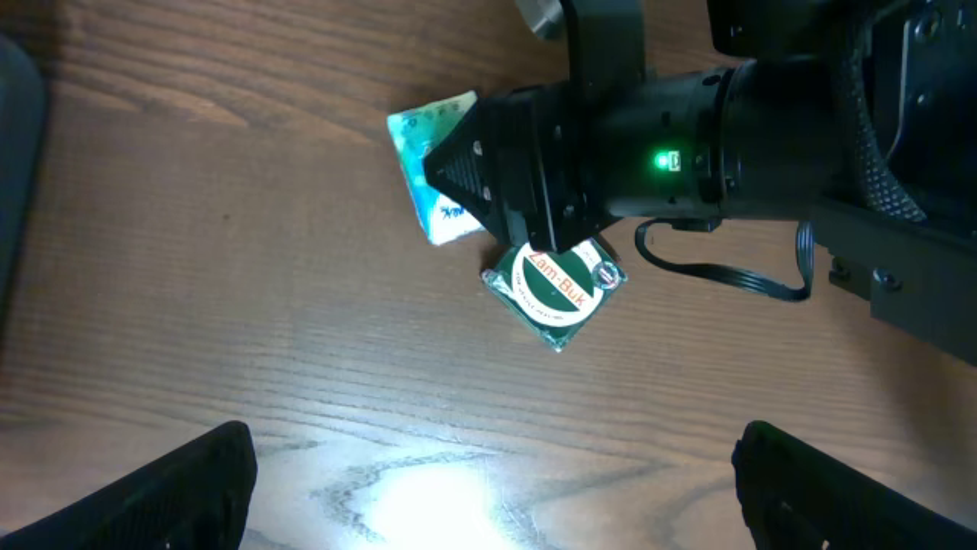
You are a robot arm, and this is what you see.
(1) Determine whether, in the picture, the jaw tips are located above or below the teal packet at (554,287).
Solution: Below
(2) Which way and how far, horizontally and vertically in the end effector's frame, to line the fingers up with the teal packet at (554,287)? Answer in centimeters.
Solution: Right: 3.6 centimeters, then down: 6.2 centimeters
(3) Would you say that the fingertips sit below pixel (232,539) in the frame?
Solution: No
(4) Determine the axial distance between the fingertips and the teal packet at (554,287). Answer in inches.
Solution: 7.4 inches
